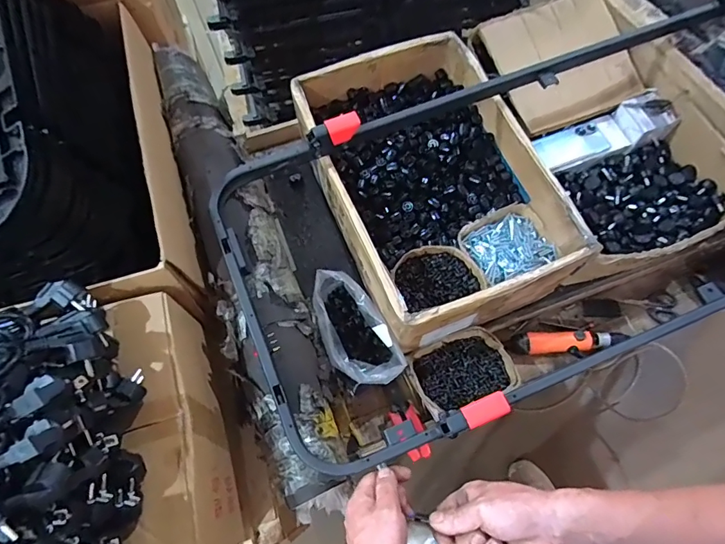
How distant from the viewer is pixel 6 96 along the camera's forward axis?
1.789 feet

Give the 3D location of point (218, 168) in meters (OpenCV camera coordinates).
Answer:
(-0.245, -0.172, 0.765)

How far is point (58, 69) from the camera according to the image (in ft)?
2.07

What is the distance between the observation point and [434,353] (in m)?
0.80

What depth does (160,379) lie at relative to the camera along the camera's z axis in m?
0.56

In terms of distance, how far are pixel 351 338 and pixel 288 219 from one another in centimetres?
30.5

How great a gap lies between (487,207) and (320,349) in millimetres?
426

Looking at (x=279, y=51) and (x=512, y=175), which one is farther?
(x=279, y=51)

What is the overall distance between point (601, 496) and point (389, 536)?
0.22m

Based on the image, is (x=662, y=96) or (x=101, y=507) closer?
(x=101, y=507)

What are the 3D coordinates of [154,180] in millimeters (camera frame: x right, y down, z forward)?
(-303, -132, 656)

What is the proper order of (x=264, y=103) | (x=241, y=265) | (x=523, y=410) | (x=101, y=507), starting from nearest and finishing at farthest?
(x=101, y=507), (x=241, y=265), (x=523, y=410), (x=264, y=103)

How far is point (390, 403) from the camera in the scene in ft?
2.63

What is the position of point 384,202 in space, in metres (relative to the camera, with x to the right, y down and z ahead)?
(0.041, -0.132, 0.879)

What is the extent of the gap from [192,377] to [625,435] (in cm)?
132.7

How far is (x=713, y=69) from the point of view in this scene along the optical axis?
92.1 cm

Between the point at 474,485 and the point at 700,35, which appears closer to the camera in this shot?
the point at 474,485

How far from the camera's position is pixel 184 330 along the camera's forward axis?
0.63 meters

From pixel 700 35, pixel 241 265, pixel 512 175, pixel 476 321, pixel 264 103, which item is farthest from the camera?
pixel 264 103

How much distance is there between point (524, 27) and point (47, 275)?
1.01 m

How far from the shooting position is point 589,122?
94.7 cm

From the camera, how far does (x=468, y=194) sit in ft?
2.93

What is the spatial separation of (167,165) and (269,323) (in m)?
0.33
